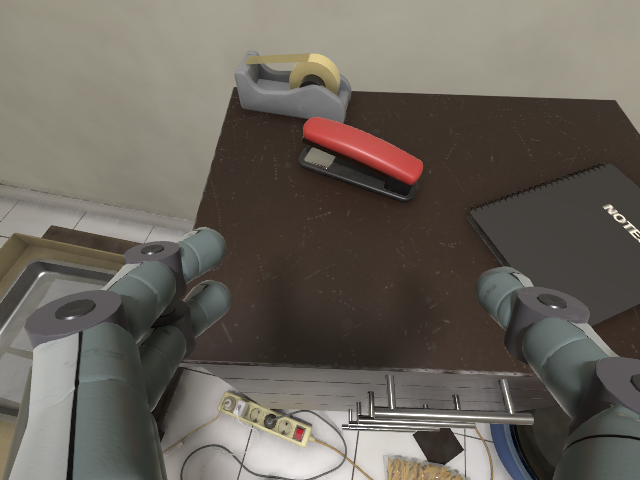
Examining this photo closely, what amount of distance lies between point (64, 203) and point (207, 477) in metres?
1.138

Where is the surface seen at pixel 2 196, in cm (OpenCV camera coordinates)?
(-132.5, -18.2, 135.7)

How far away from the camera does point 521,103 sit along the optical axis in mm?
482

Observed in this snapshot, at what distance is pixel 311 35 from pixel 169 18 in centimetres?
26.4

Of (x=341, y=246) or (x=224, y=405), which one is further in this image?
(x=224, y=405)

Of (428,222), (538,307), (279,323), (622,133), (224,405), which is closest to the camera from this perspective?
(538,307)

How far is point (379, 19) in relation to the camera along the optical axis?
520 mm

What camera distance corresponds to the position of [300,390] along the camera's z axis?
20.08 inches

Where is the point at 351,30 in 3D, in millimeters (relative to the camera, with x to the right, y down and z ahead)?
(53, -350, 543)

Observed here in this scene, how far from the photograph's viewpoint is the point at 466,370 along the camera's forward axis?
28.4 cm

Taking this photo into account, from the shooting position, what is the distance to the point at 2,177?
4.053 feet

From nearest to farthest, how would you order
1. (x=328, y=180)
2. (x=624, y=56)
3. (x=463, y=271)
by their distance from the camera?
(x=463, y=271) < (x=328, y=180) < (x=624, y=56)

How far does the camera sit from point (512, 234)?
34.5cm

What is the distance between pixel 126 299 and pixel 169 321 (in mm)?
30

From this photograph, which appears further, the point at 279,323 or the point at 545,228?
the point at 545,228

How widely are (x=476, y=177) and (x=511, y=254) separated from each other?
0.116 meters

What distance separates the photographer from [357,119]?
1.500ft

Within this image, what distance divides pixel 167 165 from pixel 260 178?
0.690 meters

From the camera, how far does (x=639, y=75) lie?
1.670 ft

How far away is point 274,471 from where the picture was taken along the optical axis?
88.0cm

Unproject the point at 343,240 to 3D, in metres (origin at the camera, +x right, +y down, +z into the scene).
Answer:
(0.025, 0.001, 0.352)

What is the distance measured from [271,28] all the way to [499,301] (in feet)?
2.030

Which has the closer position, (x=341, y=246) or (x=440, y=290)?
(x=440, y=290)
